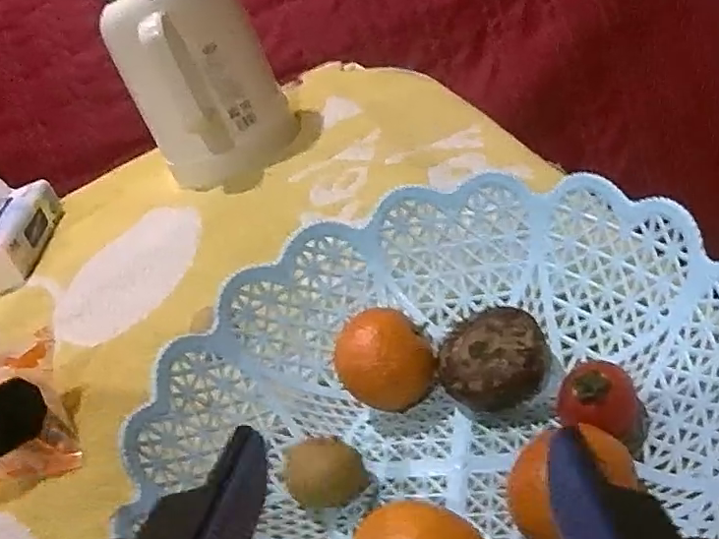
The kiwi is roughly three centimetres across.
Relative to the camera, the basket sits at a depth of twenty-two centimetres.
Ranking the brown fruit at (493, 372) and the red persimmon-like fruit at (598, 398) by depth, the farther comes out as the brown fruit.
